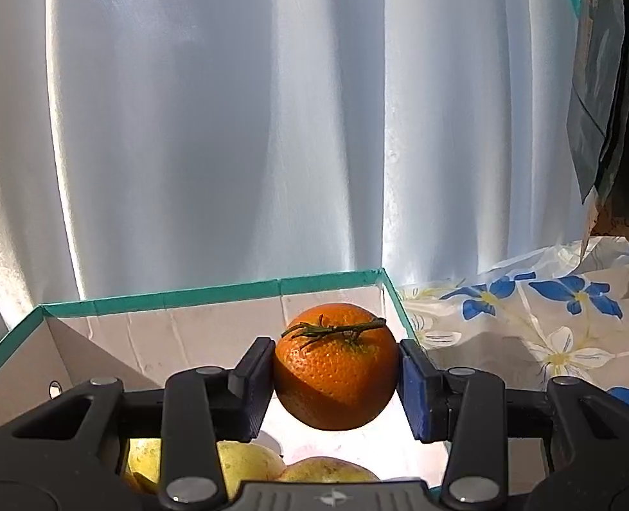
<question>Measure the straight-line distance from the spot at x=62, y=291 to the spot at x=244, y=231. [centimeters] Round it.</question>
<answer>22 cm</answer>
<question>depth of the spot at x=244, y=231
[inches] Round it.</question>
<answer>20 in</answer>
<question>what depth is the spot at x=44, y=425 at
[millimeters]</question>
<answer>73 mm</answer>
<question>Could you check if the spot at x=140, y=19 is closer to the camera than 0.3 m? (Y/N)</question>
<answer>N</answer>
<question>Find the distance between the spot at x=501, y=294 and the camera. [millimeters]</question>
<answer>488 mm</answer>
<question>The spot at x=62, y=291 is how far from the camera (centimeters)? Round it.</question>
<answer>49 cm</answer>
